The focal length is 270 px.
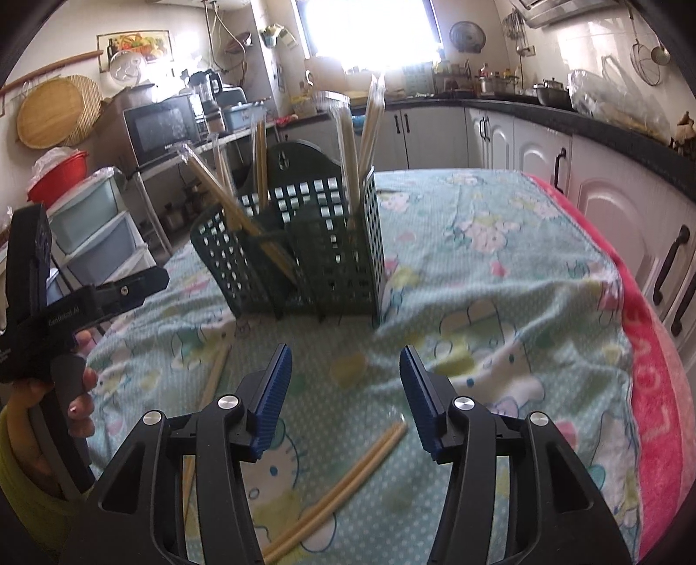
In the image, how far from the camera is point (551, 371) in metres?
0.155

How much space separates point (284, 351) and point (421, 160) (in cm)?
177.1

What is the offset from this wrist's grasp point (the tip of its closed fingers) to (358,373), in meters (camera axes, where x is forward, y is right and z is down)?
(0.072, 0.008, 0.032)

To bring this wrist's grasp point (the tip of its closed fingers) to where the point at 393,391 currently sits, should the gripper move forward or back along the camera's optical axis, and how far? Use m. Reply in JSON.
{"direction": "forward", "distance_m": 0.056}

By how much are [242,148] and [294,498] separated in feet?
6.924

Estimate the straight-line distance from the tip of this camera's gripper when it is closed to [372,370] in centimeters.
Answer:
8.1

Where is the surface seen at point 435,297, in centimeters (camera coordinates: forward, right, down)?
(24.1, 8.3, 1.1)

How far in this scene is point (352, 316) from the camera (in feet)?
0.842

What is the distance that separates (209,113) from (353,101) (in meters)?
1.102

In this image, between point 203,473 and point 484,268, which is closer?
point 203,473

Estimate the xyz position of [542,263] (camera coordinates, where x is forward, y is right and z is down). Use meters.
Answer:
(0.252, 0.231, -0.026)

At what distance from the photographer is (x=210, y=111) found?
1033 mm

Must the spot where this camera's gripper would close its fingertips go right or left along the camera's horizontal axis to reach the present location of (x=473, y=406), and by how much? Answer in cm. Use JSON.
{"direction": "right", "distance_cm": 3.9}

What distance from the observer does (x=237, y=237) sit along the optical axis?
223 millimetres

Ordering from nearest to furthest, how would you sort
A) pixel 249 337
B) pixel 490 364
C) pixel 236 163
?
pixel 490 364 → pixel 249 337 → pixel 236 163

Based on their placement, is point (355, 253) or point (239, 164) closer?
point (355, 253)

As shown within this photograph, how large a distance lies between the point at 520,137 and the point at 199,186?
1.354m

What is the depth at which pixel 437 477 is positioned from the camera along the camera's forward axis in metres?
0.126

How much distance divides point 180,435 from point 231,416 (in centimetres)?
1.9

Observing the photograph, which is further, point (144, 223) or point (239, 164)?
point (239, 164)

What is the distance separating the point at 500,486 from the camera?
0.104 metres

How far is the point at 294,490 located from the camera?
0.445 feet

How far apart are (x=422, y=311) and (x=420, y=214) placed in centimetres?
21.8

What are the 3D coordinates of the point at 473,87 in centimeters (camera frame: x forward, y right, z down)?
(142.3, 96.1, -149.3)

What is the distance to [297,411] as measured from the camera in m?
0.185

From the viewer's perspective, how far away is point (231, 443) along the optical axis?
6.2 centimetres

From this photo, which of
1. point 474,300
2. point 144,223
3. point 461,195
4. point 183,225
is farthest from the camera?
point 183,225
